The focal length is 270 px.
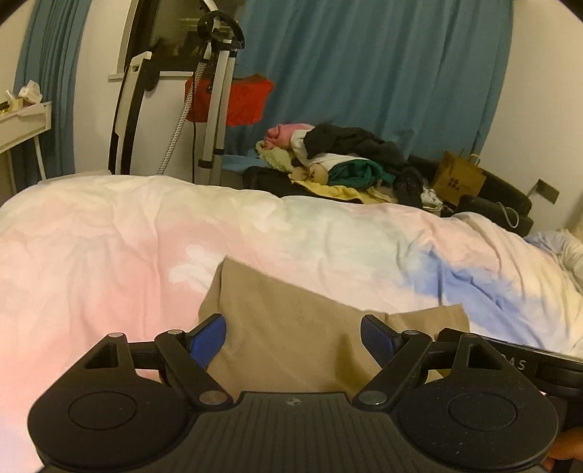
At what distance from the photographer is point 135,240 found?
272mm

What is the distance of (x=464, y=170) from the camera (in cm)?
127.8

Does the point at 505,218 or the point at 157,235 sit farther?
the point at 505,218

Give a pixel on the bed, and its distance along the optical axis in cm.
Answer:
(109, 233), 26.4 cm

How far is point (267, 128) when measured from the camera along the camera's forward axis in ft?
4.10

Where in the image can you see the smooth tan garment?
(291,320)

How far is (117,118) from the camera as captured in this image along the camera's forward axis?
87.6cm

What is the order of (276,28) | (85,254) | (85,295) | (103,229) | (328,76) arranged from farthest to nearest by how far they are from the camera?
(328,76), (276,28), (103,229), (85,254), (85,295)

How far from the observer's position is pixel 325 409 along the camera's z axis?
5.6 cm

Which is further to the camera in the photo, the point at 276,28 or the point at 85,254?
the point at 276,28

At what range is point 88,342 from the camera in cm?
15.4

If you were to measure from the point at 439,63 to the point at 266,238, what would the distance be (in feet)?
5.19

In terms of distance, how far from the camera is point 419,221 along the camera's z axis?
49.8cm

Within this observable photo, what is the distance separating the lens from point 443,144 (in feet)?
4.78

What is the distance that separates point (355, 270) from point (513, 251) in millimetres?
473

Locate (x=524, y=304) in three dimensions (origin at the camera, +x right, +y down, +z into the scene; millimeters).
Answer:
(429, 93, 364)

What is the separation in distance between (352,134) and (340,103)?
0.39m

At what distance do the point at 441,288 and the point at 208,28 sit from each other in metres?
0.80

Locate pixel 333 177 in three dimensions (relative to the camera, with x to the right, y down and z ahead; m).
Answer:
(0.154, -0.303, 1.033)
